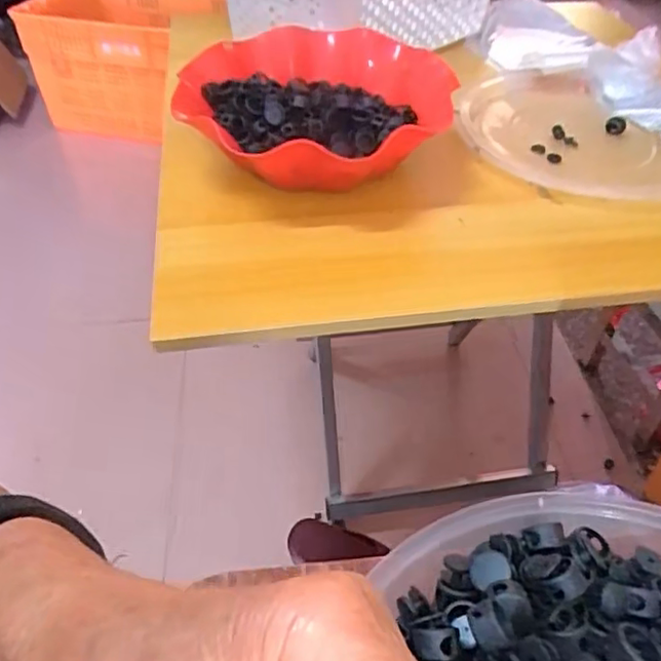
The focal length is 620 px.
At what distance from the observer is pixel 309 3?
2.380 ft

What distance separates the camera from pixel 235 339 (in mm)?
408

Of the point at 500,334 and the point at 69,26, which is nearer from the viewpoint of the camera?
the point at 500,334

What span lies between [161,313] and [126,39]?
1204mm

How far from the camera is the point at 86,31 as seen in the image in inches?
52.07

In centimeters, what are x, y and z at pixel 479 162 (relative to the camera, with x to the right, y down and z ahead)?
(13.2, -14.8, 54.3)

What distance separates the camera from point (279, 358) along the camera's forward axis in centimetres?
115.7

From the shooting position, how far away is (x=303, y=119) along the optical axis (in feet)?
1.601

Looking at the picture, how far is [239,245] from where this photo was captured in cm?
45.2

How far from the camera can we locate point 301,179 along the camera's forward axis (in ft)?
1.580

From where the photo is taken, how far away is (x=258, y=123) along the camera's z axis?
497 mm

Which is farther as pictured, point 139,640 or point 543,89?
point 543,89

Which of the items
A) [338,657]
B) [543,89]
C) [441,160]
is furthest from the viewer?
[543,89]

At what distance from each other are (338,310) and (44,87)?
1416 mm

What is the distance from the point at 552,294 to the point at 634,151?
24.6 cm

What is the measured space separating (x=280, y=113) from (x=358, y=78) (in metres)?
0.172

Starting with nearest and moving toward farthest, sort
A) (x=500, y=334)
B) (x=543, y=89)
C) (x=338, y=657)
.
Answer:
(x=338, y=657), (x=543, y=89), (x=500, y=334)

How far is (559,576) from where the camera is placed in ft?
0.767

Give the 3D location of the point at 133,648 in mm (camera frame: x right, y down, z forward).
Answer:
(-43, 69, 137)

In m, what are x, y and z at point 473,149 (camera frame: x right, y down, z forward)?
(0.127, -0.160, 0.544)

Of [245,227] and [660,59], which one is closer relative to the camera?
[245,227]

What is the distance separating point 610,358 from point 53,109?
1.395 m
